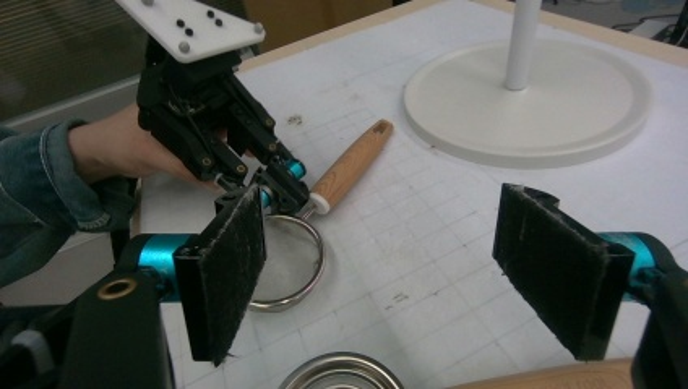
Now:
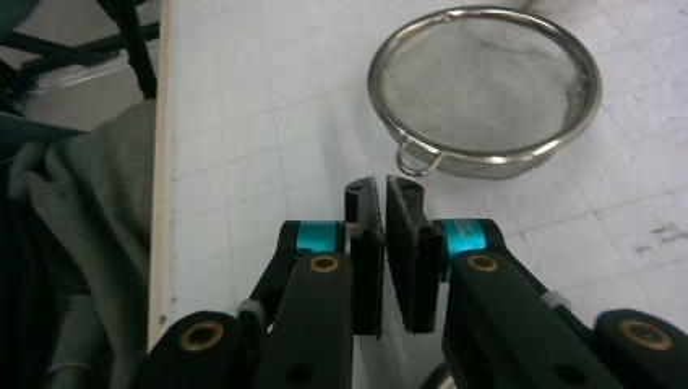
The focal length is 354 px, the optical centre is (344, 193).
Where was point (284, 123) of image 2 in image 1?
hidden
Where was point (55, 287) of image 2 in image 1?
out of view
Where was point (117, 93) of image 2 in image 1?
[71, 268]
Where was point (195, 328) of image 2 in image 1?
on the gripper
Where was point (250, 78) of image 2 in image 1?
hidden
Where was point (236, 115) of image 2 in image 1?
hidden
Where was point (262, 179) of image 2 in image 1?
hidden
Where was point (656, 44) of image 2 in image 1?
[398, 205]
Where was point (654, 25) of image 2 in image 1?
[398, 195]
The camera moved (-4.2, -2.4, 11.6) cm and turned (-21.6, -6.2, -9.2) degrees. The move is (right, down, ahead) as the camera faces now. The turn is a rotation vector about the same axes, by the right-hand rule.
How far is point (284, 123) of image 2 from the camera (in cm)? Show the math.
In image 1: hidden, so can't triangulate
Depth ≈ 14.8 cm
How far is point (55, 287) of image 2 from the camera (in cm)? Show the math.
In image 1: out of view, so can't triangulate
Depth ≈ 22.7 cm
